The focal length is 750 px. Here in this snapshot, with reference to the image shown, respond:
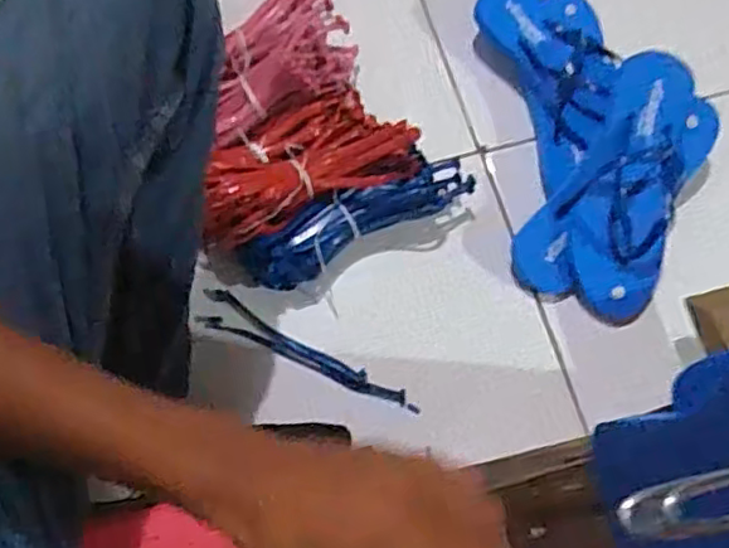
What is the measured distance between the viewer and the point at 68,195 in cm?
42.1

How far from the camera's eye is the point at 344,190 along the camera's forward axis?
68.7 cm

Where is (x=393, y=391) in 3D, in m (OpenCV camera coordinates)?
(0.026, 0.106, 0.681)

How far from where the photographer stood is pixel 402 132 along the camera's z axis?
2.228ft

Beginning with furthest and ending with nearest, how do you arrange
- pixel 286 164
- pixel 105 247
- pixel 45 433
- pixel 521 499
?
pixel 286 164
pixel 521 499
pixel 105 247
pixel 45 433

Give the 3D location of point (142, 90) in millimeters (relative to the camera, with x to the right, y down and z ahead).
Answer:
(-126, -105, 428)

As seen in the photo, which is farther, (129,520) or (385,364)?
(385,364)

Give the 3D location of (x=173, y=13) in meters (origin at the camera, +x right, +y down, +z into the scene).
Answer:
(-0.110, -0.150, 0.430)

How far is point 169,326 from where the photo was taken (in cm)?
49.5

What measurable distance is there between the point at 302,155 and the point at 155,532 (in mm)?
344

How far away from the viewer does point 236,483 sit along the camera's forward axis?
0.36 meters

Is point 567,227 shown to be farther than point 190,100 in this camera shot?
Yes

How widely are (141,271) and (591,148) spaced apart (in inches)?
17.97

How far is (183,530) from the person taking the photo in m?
0.55

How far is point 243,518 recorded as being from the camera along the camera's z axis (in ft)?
1.13

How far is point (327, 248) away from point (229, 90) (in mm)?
179

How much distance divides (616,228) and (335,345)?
280 millimetres

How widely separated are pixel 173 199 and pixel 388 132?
0.27 meters

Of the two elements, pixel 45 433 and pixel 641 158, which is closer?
pixel 45 433

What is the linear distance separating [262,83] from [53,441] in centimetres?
44.1

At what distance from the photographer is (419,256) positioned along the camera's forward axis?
0.73 metres

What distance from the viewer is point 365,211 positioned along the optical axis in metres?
0.70

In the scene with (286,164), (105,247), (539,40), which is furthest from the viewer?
(539,40)
